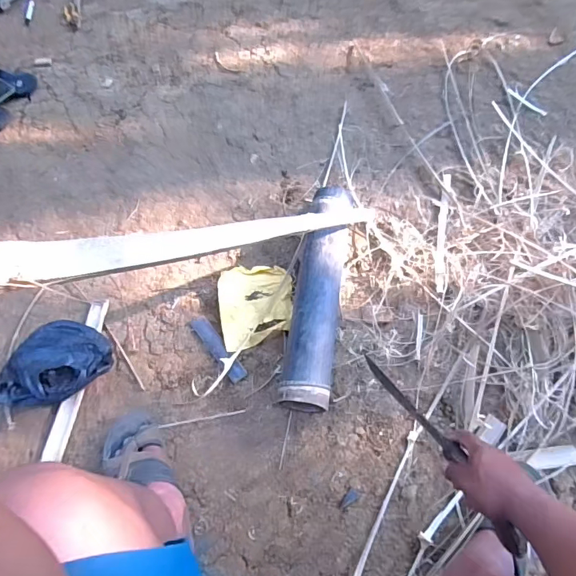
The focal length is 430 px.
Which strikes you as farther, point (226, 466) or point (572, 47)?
point (572, 47)

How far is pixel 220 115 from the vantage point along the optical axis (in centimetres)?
126.0

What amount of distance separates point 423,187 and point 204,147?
594 millimetres

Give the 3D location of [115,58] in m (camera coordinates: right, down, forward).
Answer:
(-0.549, -0.739, 1.446)

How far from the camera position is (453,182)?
3.484 ft

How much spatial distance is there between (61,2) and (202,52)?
0.66m

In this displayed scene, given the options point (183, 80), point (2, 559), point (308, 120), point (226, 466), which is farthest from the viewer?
point (183, 80)

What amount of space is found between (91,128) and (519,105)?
3.976 ft

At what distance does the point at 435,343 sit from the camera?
0.84m

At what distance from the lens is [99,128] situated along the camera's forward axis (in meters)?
1.29

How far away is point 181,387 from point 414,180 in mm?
732

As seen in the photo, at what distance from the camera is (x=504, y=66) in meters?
1.26

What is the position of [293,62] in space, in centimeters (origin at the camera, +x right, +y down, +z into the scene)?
(2.0, -70.4, 135.9)

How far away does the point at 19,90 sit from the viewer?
1.34m

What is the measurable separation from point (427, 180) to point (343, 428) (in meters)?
0.64

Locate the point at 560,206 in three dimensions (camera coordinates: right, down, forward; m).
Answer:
(0.626, -0.186, 0.953)

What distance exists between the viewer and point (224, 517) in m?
0.77

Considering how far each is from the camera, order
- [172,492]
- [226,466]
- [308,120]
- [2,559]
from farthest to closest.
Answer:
[308,120]
[226,466]
[172,492]
[2,559]

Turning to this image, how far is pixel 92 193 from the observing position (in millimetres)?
1160

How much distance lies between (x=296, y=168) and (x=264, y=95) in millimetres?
316

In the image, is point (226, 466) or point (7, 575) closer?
point (7, 575)

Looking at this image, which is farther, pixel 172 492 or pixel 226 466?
pixel 226 466

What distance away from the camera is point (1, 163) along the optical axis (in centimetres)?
122.8
